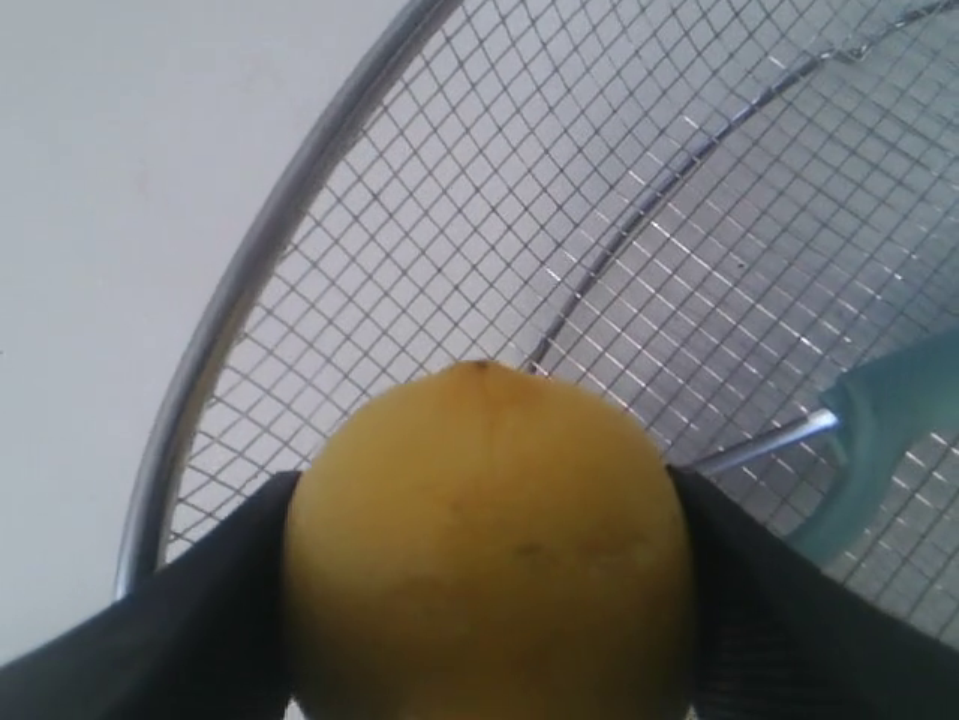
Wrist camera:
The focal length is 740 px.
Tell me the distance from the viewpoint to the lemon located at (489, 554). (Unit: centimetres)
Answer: 8.2cm
